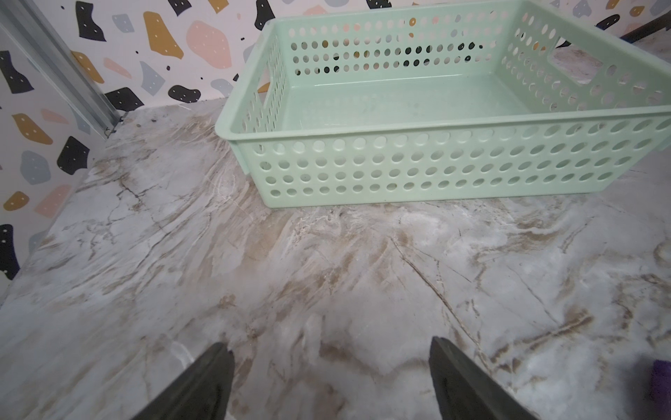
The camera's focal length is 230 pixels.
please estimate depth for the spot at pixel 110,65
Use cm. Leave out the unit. 34.0
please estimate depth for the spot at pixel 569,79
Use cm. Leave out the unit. 23.5
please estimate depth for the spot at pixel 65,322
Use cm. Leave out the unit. 17.3
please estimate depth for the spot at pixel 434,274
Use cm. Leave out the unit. 17.8
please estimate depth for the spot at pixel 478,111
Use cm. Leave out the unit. 29.7
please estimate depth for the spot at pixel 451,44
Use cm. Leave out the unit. 33.0
